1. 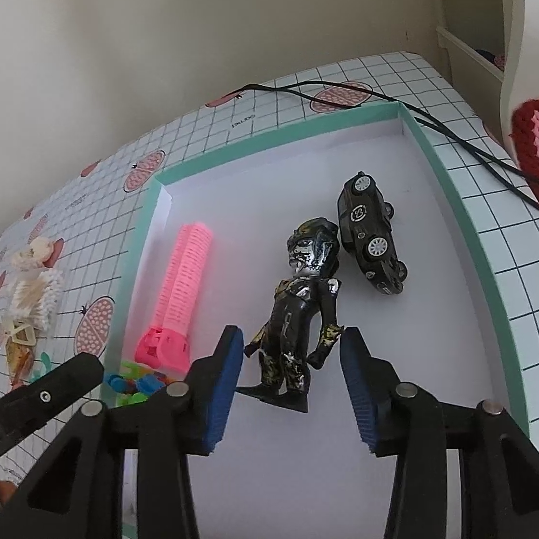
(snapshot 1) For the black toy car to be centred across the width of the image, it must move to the left.
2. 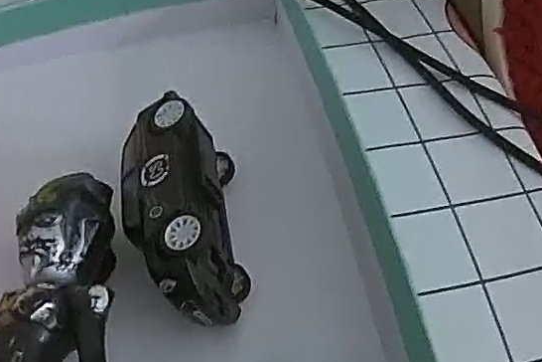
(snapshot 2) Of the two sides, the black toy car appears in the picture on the left.
